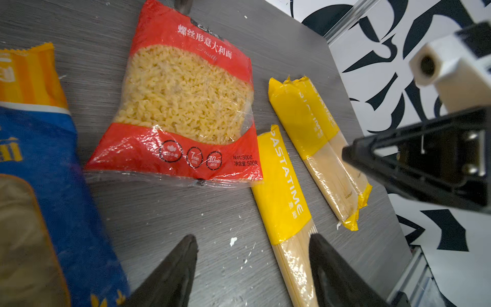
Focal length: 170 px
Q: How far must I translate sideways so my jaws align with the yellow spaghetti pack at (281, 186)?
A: 4.7 cm right.
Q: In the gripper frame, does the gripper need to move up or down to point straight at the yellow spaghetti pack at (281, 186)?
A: Down.
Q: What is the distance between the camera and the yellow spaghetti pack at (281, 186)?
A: About 25.1 cm.
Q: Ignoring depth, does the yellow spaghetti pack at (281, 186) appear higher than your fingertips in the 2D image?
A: Yes.
